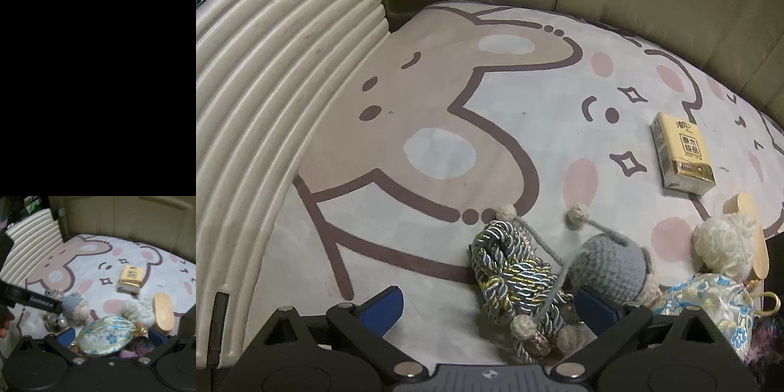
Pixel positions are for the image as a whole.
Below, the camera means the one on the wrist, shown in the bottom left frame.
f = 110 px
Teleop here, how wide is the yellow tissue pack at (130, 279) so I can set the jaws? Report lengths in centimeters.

The yellow tissue pack at (130, 279) has a width of 5.7 centimeters.

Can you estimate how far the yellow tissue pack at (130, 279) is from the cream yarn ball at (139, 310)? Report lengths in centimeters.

The direct distance between the cream yarn ball at (139, 310) and the yellow tissue pack at (130, 279) works out to 9.5 centimeters.

